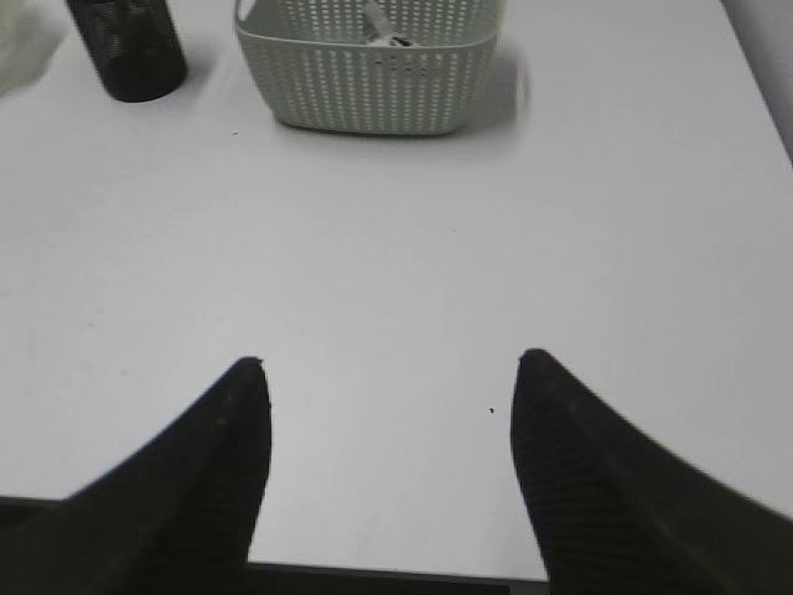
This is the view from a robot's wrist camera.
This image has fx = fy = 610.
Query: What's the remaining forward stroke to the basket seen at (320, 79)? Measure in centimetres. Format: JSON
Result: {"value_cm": 38.3}
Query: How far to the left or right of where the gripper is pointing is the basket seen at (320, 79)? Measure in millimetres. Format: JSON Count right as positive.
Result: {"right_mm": -48}
